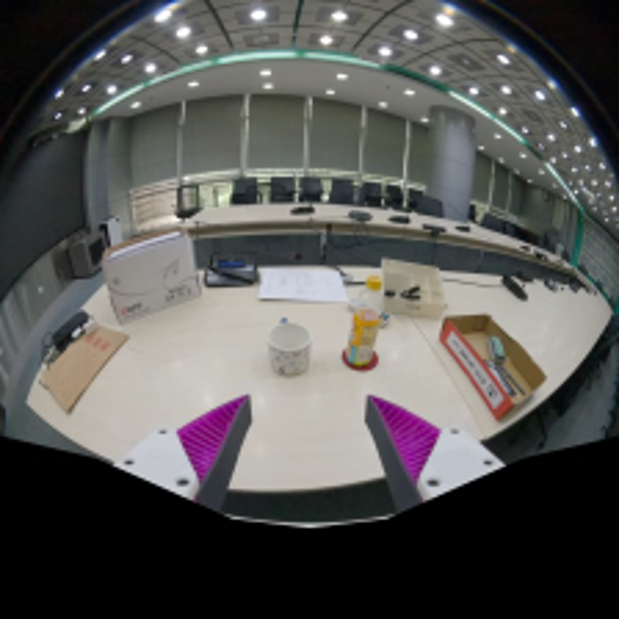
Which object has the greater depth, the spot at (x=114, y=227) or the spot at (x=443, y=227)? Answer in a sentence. In this photo, of the spot at (x=114, y=227) and the spot at (x=443, y=227), the more distant one is the spot at (x=114, y=227).
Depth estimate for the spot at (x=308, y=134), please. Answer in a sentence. The spot at (x=308, y=134) is at a depth of 431 centimetres.
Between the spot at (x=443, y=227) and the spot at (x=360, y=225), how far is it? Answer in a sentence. The distance of the spot at (x=360, y=225) from the spot at (x=443, y=227) is about 89 centimetres.
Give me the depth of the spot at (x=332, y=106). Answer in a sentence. The distance from the camera to the spot at (x=332, y=106) is 401 centimetres.
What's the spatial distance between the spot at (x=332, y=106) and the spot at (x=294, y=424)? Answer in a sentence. A string stretched from the spot at (x=332, y=106) to the spot at (x=294, y=424) would measure 605 centimetres.
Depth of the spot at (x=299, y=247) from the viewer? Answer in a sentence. In camera coordinates, the spot at (x=299, y=247) has a depth of 221 centimetres.
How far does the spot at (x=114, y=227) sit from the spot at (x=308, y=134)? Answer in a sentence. The spot at (x=308, y=134) and the spot at (x=114, y=227) sit about 436 centimetres from each other.
